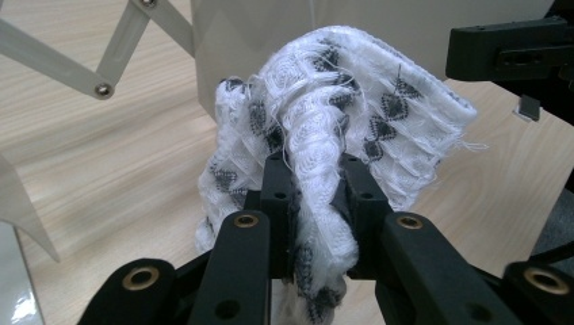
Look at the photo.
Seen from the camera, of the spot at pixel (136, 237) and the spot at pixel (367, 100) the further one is the spot at pixel (136, 237).
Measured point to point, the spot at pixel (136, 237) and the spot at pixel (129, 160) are 63 mm apart.
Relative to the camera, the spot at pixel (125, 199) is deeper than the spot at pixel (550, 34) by 72 mm.
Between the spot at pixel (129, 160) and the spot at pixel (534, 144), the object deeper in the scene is the spot at pixel (534, 144).
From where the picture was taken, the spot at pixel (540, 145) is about 293 mm away.
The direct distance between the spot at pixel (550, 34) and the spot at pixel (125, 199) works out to 237 mm.
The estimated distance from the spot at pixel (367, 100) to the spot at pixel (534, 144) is 297 mm.
